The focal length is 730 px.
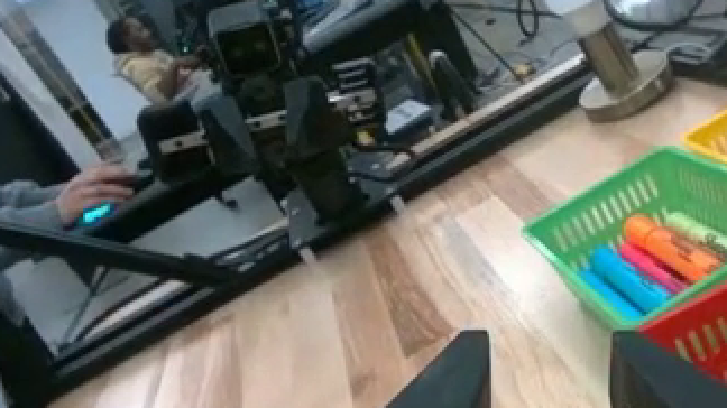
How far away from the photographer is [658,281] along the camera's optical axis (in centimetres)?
38.9

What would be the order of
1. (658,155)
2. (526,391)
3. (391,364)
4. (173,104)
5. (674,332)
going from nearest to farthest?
(674,332)
(526,391)
(658,155)
(391,364)
(173,104)

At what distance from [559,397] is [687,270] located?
98 mm

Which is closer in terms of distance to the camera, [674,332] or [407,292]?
[674,332]

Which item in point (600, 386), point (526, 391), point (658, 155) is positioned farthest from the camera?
point (658, 155)

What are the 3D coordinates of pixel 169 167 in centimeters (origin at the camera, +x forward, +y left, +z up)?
(60.2, 14.8, 2.8)

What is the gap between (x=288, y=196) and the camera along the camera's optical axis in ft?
2.770

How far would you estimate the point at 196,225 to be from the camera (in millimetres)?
1197

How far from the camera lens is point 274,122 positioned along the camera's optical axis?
601 millimetres

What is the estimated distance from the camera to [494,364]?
44.4cm

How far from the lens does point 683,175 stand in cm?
42.7

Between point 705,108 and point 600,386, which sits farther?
point 705,108

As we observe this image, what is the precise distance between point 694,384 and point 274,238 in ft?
2.456

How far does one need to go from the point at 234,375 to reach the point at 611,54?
45.2 centimetres

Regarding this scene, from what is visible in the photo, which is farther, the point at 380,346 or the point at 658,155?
the point at 380,346

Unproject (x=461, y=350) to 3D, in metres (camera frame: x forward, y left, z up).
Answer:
(0.096, -0.013, -0.020)

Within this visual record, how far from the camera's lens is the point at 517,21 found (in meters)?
4.634

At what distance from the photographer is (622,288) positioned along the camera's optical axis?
0.404 meters

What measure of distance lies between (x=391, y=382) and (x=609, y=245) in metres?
0.171

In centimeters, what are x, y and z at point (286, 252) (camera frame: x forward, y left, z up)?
(78.5, 7.7, -5.1)

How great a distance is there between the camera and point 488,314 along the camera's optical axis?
499mm

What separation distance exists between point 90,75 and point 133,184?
3.840 metres

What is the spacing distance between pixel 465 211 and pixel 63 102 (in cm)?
450.3
